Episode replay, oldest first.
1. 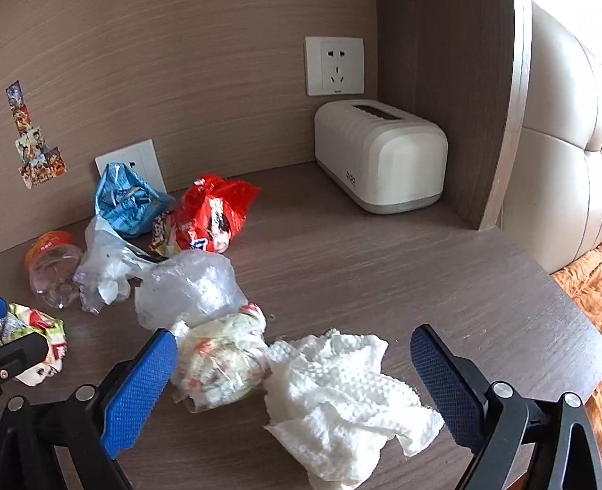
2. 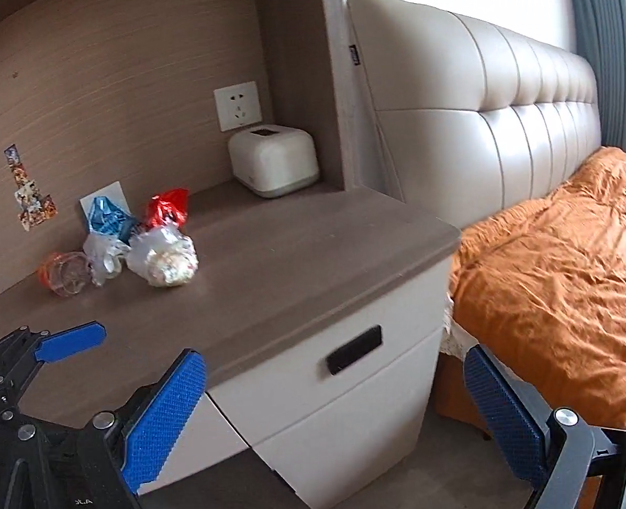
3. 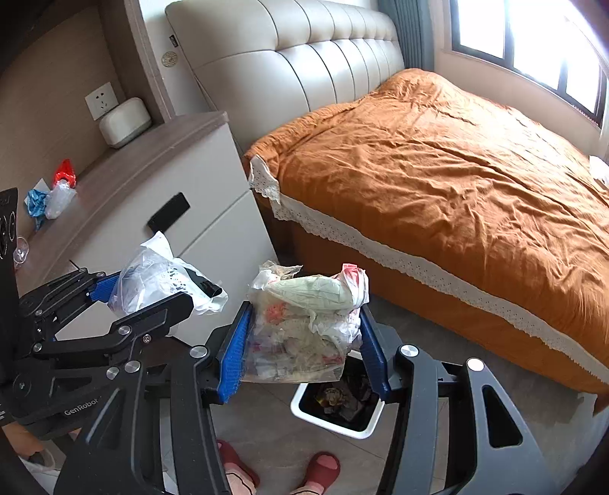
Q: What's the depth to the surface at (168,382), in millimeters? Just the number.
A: 62
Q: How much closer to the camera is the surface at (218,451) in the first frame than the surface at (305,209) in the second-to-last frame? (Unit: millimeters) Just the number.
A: 324
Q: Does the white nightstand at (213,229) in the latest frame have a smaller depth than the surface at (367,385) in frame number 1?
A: No
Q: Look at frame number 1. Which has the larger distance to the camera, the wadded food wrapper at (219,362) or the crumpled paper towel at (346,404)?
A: wadded food wrapper
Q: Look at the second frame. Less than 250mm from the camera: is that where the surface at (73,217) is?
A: No
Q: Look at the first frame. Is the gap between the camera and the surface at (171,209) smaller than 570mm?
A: Yes
